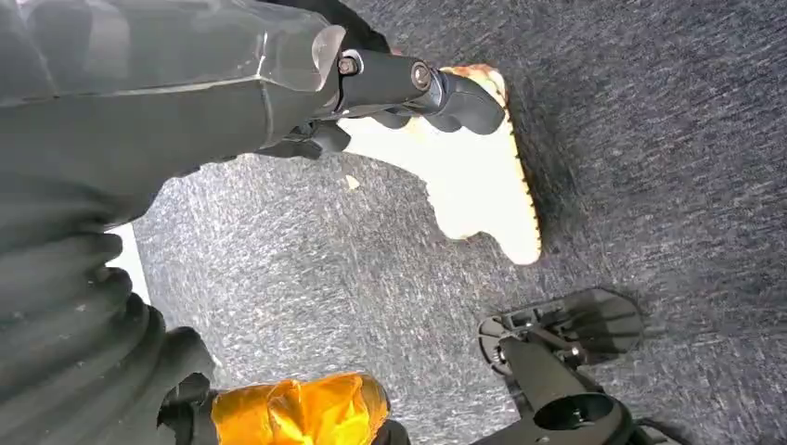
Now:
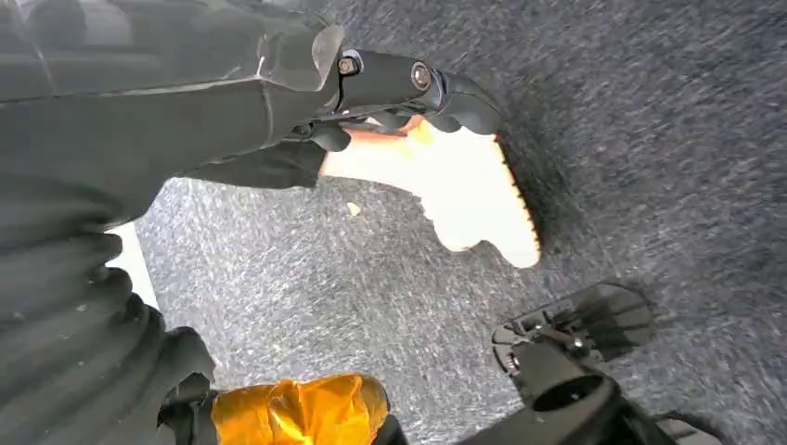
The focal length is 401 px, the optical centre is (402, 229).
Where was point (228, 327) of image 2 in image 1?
[211, 286]
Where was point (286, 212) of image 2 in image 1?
[281, 177]
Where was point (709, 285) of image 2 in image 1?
[703, 302]
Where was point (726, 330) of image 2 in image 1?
[712, 347]
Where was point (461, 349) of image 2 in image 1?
[447, 336]
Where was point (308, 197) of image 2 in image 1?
[306, 164]
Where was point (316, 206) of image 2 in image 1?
[312, 174]
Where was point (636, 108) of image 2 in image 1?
[658, 116]
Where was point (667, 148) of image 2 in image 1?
[683, 161]
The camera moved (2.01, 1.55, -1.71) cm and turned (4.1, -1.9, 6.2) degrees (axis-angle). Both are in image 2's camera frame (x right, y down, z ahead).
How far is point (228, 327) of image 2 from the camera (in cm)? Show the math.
Same point in image 1: (211, 286)
Lens distortion: small
With the camera's turn undone = (211, 286) rotated by (-4.1, 1.9, -6.2) degrees = (233, 334)
Disparity in y = 334 - 327 = 7 px, too small to triangulate
Depth by eye ≈ 111.6 cm
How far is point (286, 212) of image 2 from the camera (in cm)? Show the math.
Same point in image 1: (281, 177)
Lens distortion: small
With the camera's turn undone = (281, 177) rotated by (-4.1, 1.9, -6.2) degrees = (293, 219)
Disparity in x = 293 - 286 = 7 px, too small to triangulate
Depth by eye ≈ 94.4 cm
